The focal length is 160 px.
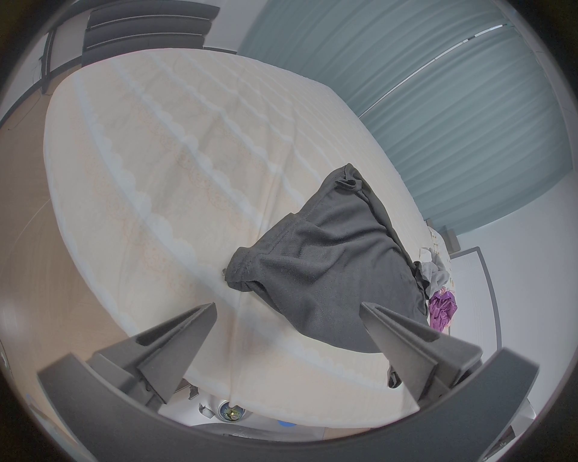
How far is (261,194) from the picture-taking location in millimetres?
173

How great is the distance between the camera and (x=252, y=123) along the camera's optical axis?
210 mm

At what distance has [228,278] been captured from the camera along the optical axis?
0.120 metres

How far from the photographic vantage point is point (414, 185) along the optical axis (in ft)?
4.214

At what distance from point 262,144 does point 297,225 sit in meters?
0.128

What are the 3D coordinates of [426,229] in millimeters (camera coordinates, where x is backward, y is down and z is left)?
(-1009, -5, -1113)

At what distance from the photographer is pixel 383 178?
22.22 inches

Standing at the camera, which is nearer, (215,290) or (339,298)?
(215,290)

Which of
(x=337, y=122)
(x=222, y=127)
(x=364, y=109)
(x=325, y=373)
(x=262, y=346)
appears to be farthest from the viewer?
(x=364, y=109)

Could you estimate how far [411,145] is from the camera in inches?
42.70

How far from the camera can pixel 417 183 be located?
4.119 ft

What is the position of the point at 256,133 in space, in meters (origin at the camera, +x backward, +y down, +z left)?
(-0.205, -0.142, 0.048)

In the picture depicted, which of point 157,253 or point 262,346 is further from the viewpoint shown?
point 262,346

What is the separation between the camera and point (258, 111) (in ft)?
0.766

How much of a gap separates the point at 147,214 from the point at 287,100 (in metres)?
0.407

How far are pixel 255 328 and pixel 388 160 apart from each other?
4.116 feet

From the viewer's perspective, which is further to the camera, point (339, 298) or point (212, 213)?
point (339, 298)

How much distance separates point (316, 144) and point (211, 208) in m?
0.271

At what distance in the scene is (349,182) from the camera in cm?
29.4

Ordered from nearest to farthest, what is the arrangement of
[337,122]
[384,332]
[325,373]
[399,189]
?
[384,332] < [325,373] < [337,122] < [399,189]

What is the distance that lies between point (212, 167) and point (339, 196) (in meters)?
0.207

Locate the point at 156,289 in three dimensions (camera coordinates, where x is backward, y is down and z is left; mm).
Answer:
(-89, 44, 97)

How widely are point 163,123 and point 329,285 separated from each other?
0.911ft
